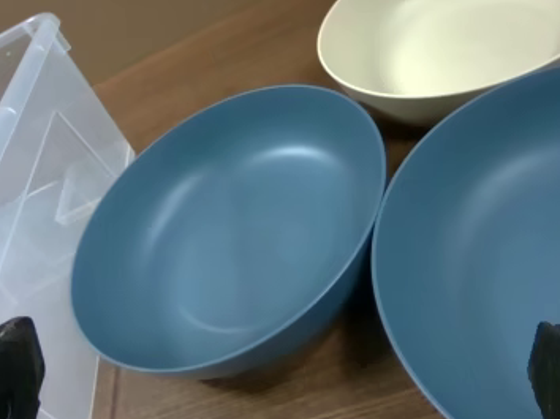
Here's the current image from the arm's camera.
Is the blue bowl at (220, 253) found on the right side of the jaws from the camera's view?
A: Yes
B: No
B: No
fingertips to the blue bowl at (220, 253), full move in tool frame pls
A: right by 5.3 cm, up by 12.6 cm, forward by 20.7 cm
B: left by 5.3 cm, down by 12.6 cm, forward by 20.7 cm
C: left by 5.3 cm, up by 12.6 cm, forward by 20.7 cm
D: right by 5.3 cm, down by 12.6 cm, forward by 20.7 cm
B: left by 5.3 cm, down by 12.6 cm, forward by 20.7 cm
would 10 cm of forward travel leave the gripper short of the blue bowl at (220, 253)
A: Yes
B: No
A: Yes
